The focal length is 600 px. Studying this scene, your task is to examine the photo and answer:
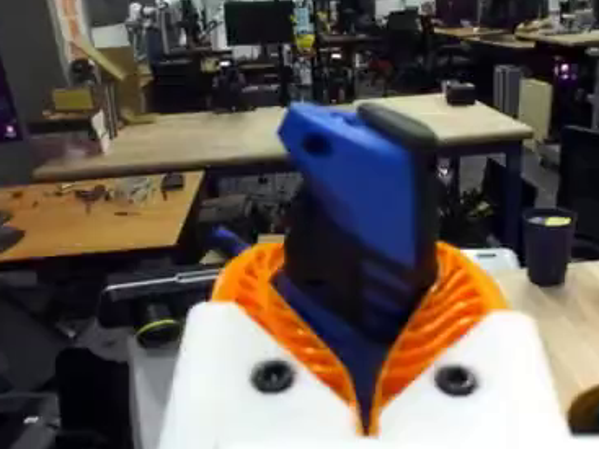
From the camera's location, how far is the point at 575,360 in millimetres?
719

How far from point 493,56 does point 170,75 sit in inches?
107.96

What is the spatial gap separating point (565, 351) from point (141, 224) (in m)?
1.279

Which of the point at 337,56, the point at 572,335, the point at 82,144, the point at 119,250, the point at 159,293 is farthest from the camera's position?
the point at 337,56

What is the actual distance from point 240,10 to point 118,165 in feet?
7.669

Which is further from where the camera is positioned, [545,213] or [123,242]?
[123,242]

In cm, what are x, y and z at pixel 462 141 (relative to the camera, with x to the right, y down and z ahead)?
(65.1, -33.3, 232.9)

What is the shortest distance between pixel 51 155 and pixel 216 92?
0.982m

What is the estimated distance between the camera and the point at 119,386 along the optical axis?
1.078 ft

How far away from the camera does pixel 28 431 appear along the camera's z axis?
388 mm

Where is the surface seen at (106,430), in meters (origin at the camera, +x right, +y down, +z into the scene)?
(-0.107, 0.115, 0.347)

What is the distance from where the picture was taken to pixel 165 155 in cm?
243.4

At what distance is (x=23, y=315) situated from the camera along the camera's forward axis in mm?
975

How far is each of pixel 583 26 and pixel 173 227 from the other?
13.693 feet

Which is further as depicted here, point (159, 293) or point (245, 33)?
point (245, 33)

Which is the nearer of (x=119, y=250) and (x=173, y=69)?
(x=119, y=250)

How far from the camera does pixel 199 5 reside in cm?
565.1

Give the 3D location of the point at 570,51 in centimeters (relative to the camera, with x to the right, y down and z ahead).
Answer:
(187.9, -120.4, 398.3)

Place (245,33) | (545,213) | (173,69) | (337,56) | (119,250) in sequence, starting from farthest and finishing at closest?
1. (337,56)
2. (245,33)
3. (173,69)
4. (119,250)
5. (545,213)

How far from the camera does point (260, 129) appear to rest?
2795 mm

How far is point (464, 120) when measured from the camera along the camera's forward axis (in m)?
2.593

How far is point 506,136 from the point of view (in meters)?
2.339

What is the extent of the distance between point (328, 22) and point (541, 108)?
2880mm
